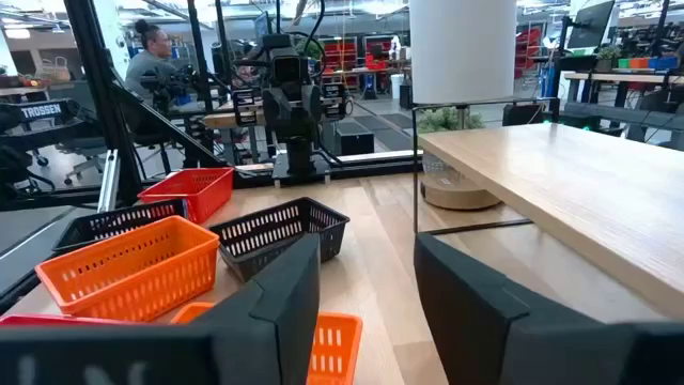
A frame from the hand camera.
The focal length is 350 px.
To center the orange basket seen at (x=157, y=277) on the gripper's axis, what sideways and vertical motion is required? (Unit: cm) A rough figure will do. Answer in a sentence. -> Aligning the claw with the orange basket seen at (x=157, y=277) in the gripper's frame takes 20 cm left and 15 cm down.
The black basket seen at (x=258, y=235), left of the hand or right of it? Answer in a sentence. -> With respect to the fingers, the black basket seen at (x=258, y=235) is located on the left.
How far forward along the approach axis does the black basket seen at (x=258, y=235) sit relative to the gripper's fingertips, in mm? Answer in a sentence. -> Only counting the approach direction, the black basket seen at (x=258, y=235) is forward of the fingertip plane by 335 mm.
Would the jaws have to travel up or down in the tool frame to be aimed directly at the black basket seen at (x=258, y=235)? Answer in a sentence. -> In the end effector's frame, the vertical direction toward the black basket seen at (x=258, y=235) is down.
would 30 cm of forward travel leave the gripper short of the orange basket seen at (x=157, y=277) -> nope
